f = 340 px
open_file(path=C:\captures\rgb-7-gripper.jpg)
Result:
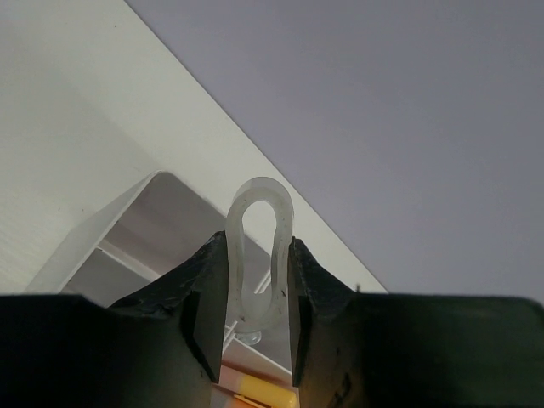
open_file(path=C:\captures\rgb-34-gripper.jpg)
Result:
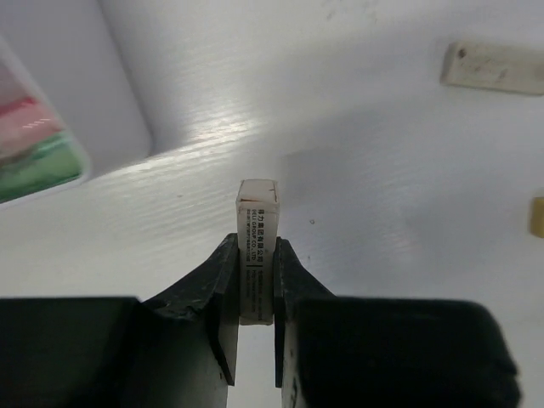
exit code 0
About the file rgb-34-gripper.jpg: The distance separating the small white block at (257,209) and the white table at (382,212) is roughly 10.0 cm.
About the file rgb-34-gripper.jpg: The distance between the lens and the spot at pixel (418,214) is 19.5 cm.
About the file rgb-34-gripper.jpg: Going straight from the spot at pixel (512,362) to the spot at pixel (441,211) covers 18.1 cm.
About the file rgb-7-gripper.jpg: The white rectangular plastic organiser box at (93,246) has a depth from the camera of 15.7 cm.
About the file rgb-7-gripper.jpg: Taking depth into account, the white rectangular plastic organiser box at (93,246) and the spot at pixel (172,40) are 28.8 cm apart.
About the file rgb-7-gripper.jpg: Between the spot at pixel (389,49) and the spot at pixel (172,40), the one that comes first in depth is the spot at pixel (389,49).
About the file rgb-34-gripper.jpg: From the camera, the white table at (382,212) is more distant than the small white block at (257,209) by 7.1 cm.
